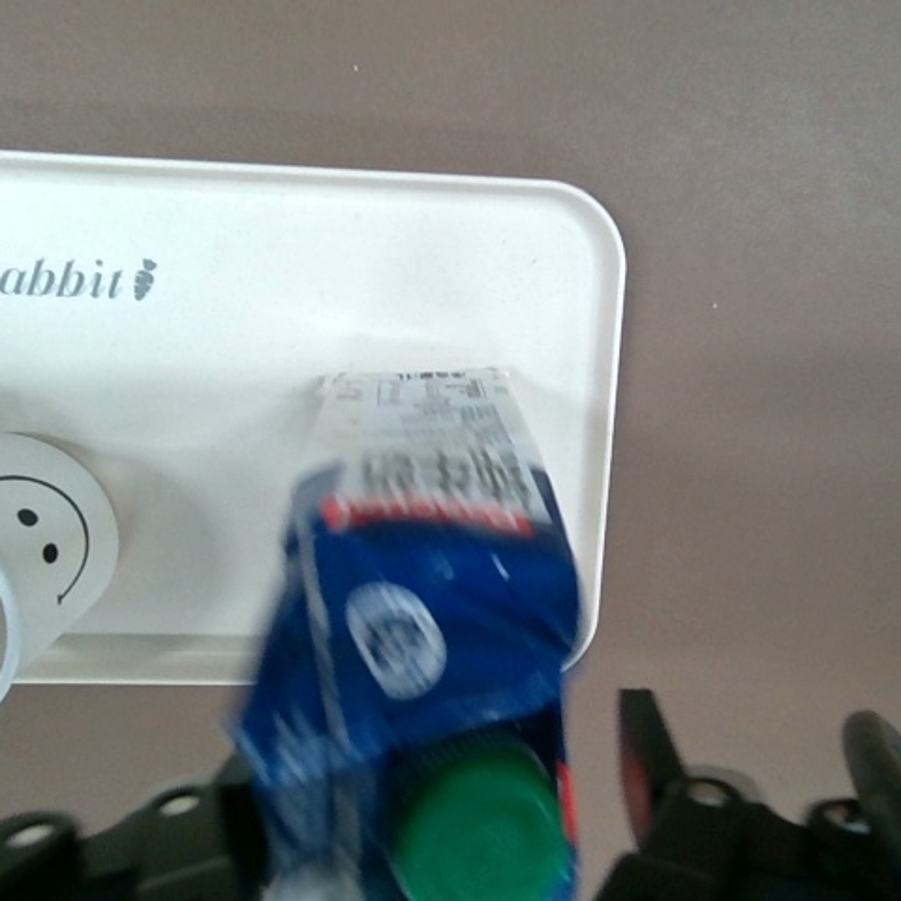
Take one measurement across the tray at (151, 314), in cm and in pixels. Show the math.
Physical span ≈ 22.3 cm
Edges: (239, 679), (268, 167)
Apparent span = √((268 - 239)² + (679 - 167)²) = 513 px
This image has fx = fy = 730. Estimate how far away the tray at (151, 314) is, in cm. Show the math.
Distance from the camera = focal length × physical span / apparent span = 730 × 22.3 / 513 = 31.7 cm
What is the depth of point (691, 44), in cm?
28.8
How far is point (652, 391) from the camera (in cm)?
32.0
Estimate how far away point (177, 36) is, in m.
0.273
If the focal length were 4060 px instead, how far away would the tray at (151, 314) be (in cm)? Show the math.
Distance from the camera = focal length × physical span / apparent span = 4060 × 22.3 / 513 = 176.5 cm
